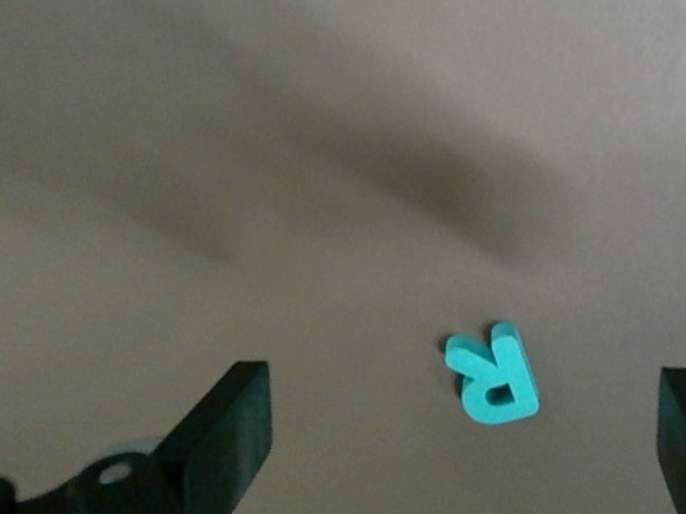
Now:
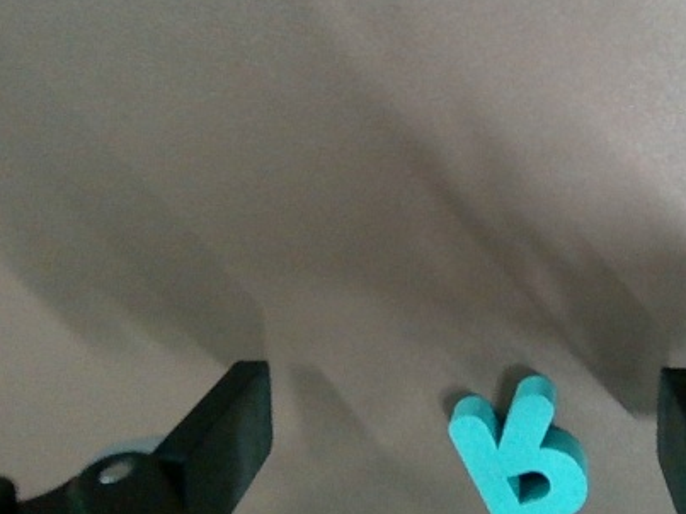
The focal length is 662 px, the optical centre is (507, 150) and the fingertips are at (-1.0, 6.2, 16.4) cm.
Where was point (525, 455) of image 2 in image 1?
[496, 374]
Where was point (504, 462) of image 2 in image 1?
[479, 378]
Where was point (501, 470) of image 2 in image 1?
[476, 384]
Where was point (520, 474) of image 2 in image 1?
[492, 386]
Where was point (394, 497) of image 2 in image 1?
[390, 408]
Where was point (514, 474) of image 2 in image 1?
[487, 386]
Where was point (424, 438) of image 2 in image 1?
[415, 366]
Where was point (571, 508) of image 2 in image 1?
[530, 409]
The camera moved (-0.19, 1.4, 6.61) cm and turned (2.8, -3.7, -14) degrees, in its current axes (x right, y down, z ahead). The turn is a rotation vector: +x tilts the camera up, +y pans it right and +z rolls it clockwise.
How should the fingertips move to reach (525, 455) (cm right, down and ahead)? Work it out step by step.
In image 1: (496, 374)
Lens distortion: small
Corrected for the turn = (496, 374) rotated by (-2.8, 3.7, 14) degrees = (480, 406)
Parallax in y = 406 - 455 = -49 px
Pixels from centre = 406 - 150 = 256 px
Depth = (focal length * move down - pixels from centre * move ahead) / parallax = (662 * 1.4 - 256 * 6.61) / (-49) = (926.8 - 1692.16) / (-49) = -765.36 / (-49) = 15.6 cm
Right of the camera = (x - centre x) * depth / focal length = (525 - 507) * 15.6 / 662 = 0.4 cm
Down from the camera = (y - centre y) * depth / focal length = (455 - 150) * 15.6 / 662 = 7.2 cm
From the fingertips = (right, down, depth) - fingertips = (0.4, 7.2, 15.6) - (-1.0, 6.2, 16.4) = (1.4, 1.0, -0.8) cm
Between the fingers? yes
